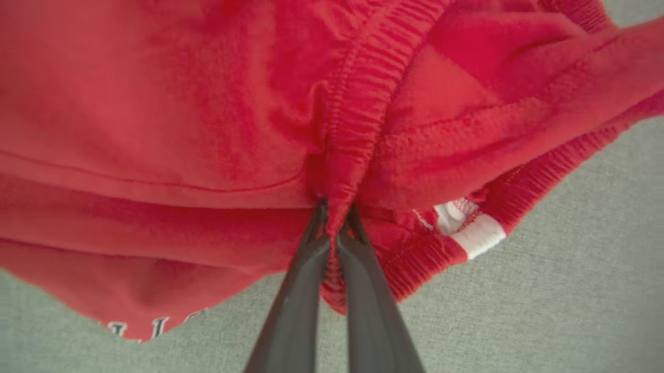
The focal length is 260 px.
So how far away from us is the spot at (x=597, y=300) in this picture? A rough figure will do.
10 cm
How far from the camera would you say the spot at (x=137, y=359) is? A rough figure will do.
10 cm
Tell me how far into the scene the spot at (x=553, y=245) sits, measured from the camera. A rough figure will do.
10 cm
